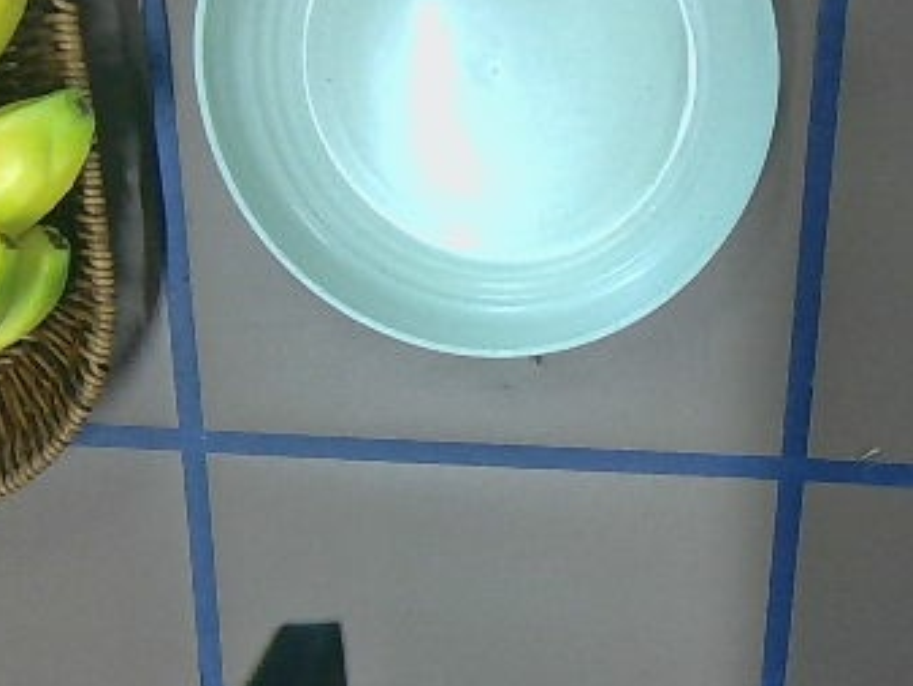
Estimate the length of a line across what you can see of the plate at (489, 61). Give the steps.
Real span ~ 19.5 cm
Opposite edges: (196, 59), (776, 59)
Span in pixels = 776 - 196 = 580 px
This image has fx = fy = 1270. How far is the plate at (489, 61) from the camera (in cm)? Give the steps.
Depth = focal length * real span / span in pixels = 1270 * 19.5 / 580 = 42.7 cm
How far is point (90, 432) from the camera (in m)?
0.503
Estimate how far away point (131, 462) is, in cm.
50.7
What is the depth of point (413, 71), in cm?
44.3
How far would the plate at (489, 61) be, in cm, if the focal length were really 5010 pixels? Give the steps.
Depth = focal length * real span / span in pixels = 5010 * 19.5 / 580 = 168.4 cm
